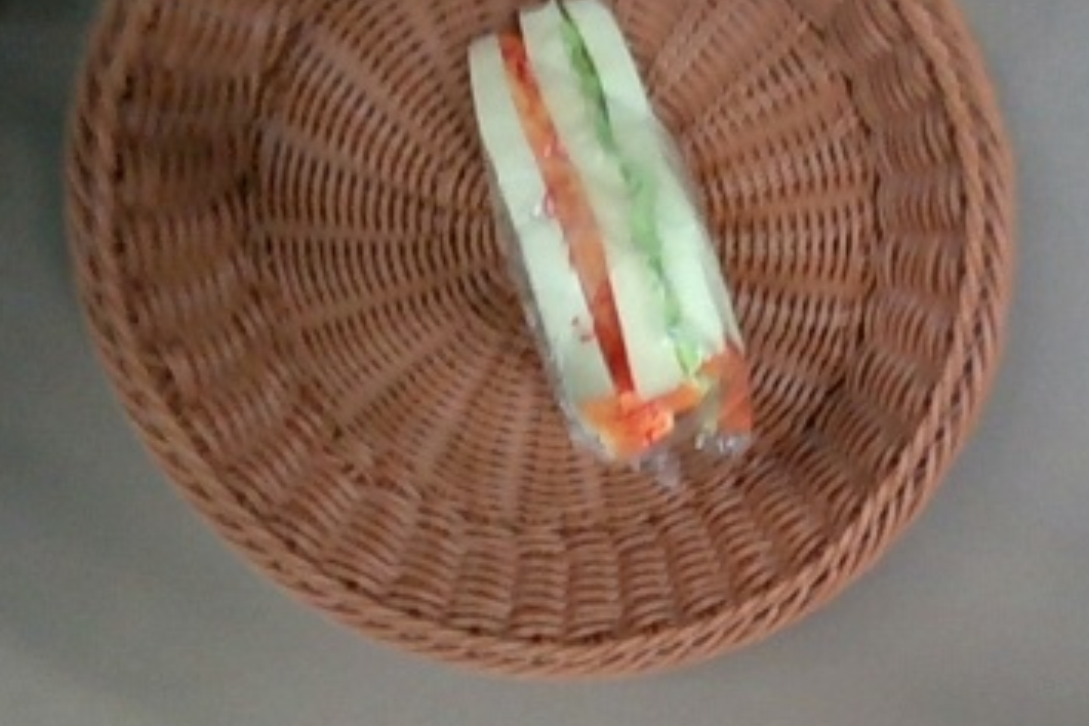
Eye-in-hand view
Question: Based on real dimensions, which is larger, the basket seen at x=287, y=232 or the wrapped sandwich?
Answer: the basket

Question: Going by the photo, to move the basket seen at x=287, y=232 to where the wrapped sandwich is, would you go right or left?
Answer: right

